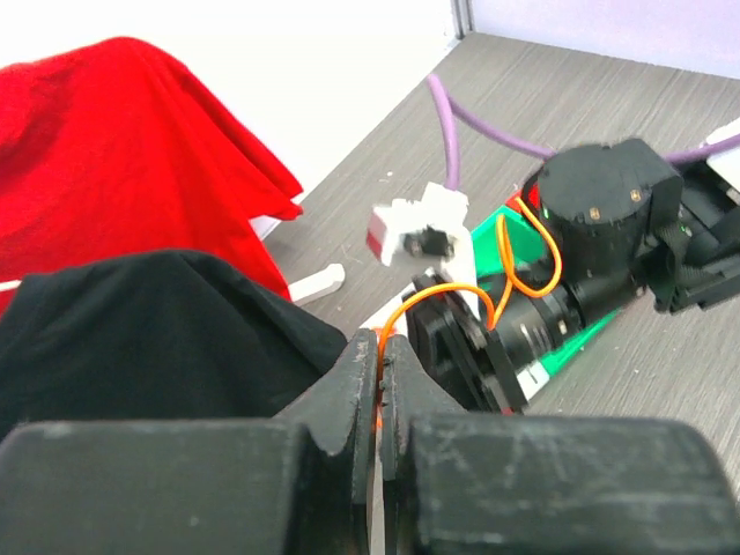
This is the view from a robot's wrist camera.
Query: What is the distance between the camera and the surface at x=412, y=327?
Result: 312 millimeters
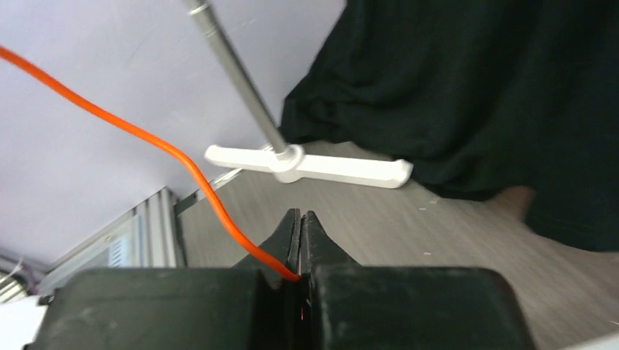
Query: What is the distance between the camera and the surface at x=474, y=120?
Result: 241 millimeters
